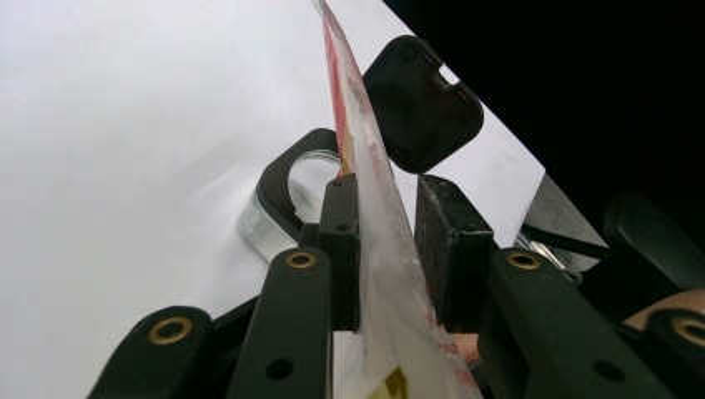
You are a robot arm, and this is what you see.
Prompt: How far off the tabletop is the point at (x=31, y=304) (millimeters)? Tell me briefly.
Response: The point at (x=31, y=304) is 0 millimeters above the tabletop.

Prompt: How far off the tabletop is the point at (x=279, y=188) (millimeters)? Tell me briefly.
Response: Measured up from the tabletop, the point at (x=279, y=188) is at 81 millimeters.

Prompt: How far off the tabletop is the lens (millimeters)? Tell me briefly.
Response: The lens's height over the tabletop is 274 millimeters.

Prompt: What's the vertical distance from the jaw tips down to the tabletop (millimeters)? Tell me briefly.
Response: The fingertips are 186 millimeters off the tabletop.

